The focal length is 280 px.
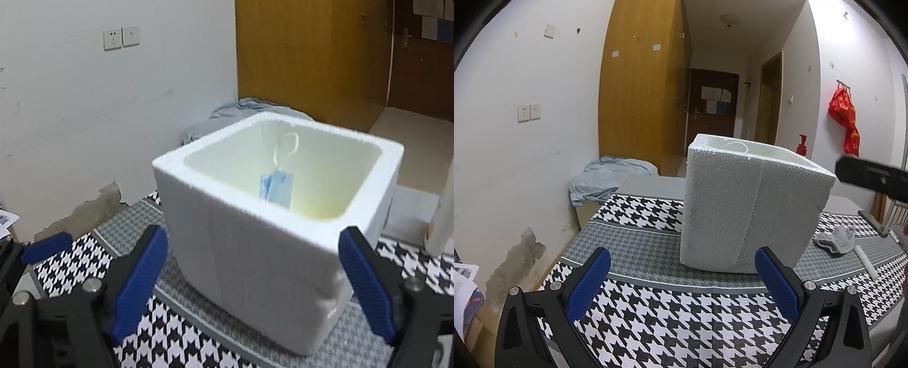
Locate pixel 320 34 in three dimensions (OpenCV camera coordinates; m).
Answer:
(0.454, -0.737, 1.155)

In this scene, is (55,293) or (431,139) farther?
(431,139)

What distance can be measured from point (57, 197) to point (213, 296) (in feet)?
3.236

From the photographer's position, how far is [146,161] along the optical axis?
129.9 cm

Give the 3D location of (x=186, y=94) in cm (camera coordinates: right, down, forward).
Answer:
(-21.3, -45.9, 135.9)

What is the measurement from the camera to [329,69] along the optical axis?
1.236 metres

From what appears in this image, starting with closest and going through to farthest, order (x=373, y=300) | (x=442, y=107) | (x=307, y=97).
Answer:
(x=373, y=300) < (x=307, y=97) < (x=442, y=107)

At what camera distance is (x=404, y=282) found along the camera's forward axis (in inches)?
2.80

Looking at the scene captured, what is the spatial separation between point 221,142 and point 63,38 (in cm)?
92.7

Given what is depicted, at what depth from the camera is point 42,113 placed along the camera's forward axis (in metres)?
0.830

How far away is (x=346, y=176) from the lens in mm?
279

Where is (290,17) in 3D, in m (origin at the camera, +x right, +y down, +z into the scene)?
(0.319, -0.862, 1.206)

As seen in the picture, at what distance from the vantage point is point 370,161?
25.0 cm

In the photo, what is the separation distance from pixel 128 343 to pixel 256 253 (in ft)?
0.628

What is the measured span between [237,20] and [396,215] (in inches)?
57.85

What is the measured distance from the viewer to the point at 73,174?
1.016 meters

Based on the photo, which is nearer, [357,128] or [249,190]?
[249,190]

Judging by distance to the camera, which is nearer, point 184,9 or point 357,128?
point 184,9

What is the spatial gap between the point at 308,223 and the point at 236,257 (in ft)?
0.231

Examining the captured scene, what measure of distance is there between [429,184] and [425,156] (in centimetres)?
51.1

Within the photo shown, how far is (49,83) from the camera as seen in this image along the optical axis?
80.8 centimetres

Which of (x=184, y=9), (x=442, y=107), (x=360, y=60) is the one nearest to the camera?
(x=184, y=9)

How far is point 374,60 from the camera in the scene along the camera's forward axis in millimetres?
2041
